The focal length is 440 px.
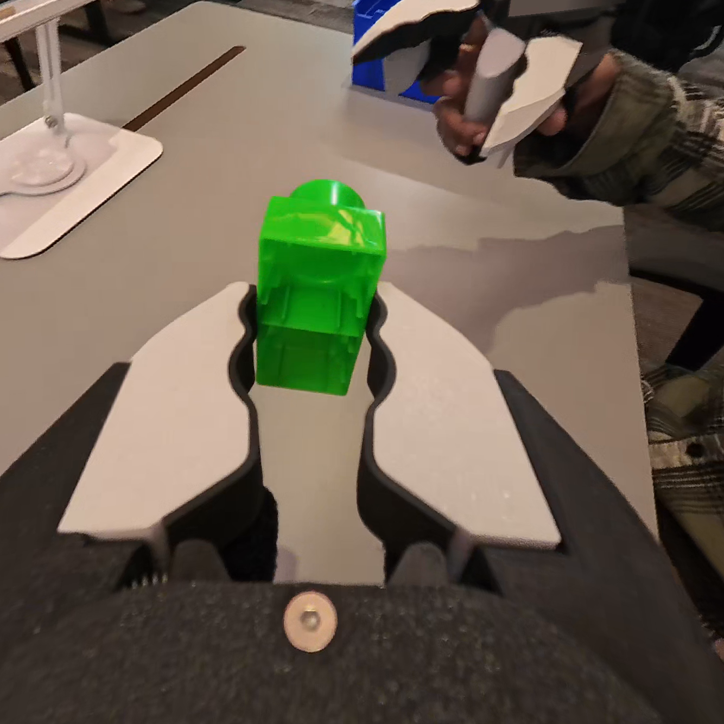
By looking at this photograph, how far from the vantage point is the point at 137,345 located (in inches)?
12.92

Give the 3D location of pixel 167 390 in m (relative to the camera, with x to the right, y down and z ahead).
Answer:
(-0.039, 0.005, 0.083)

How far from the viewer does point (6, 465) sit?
266 mm

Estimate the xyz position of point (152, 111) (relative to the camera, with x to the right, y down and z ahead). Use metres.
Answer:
(-0.276, -0.328, 0.512)

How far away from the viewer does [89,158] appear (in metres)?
0.438

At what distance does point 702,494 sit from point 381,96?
0.597m

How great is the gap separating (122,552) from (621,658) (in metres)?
0.063

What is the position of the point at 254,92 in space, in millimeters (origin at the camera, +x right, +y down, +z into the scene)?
(-157, -386, 574)

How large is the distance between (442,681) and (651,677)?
25 mm

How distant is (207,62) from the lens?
1.983ft

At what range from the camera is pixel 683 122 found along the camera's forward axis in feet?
1.180

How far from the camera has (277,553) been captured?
27.2 centimetres

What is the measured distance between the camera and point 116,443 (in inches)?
2.83

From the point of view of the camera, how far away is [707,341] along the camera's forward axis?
0.652 m

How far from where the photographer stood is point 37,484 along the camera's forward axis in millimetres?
64
